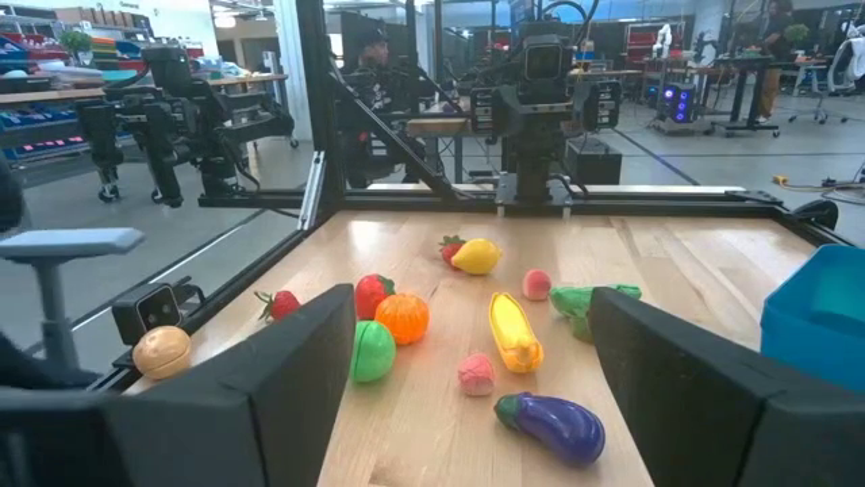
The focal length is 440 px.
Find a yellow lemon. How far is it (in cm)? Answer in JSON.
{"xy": [476, 259], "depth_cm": 53.0}
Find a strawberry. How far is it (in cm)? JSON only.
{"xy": [452, 244], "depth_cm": 56.3}
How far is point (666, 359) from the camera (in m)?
0.08
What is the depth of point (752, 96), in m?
4.87
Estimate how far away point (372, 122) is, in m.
0.76
